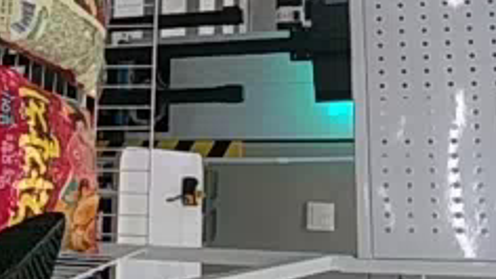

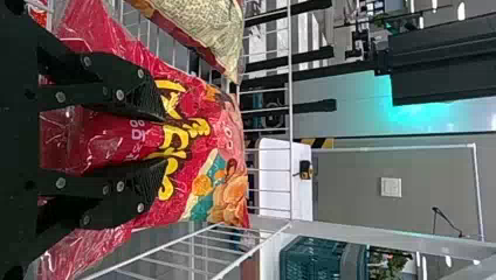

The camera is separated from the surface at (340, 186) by 1.852 m.
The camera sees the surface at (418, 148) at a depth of 1.631 m.
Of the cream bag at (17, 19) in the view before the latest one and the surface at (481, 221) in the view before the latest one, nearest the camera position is the cream bag at (17, 19) in the view before the latest one.
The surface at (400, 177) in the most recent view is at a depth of 1.678 m.
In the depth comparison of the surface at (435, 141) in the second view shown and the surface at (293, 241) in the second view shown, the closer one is the surface at (293, 241) in the second view shown.
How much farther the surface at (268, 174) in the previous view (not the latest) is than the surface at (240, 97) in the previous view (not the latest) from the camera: 0.425 m.
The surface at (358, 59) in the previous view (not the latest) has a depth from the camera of 0.526 m.
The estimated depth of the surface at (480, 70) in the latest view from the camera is 1.006 m.
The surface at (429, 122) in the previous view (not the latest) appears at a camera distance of 0.508 m.
